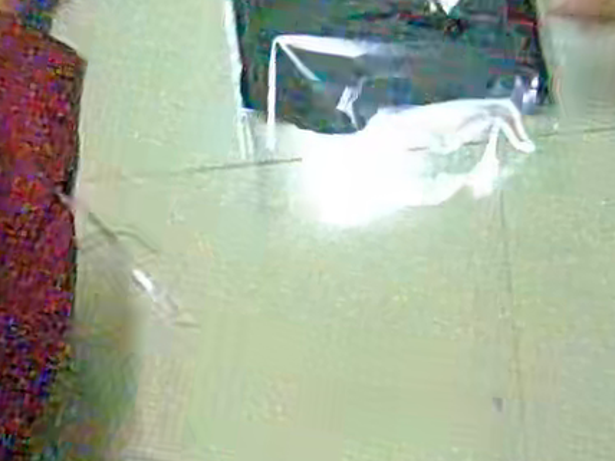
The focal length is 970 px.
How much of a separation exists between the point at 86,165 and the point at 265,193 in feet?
0.325

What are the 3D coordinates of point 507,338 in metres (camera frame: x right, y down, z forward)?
(0.100, 0.053, 0.483)

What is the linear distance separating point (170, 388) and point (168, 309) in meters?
0.039

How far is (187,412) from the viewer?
0.498 m

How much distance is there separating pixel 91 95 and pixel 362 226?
0.163 meters

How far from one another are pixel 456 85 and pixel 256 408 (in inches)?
7.54

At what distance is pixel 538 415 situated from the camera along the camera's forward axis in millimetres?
475

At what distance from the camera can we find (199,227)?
0.504 meters

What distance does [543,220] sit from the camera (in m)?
0.479

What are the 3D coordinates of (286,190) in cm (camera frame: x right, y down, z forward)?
(-1.0, -2.1, 49.8)

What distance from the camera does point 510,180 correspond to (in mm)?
481

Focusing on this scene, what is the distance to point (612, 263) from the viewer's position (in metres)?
0.469

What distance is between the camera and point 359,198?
496 mm

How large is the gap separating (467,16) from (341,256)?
0.452ft

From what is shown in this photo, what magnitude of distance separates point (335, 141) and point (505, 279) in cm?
11.0

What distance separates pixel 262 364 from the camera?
499 millimetres

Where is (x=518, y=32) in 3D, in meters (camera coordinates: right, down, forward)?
(0.105, -0.099, 0.471)

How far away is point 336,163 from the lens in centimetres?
49.5
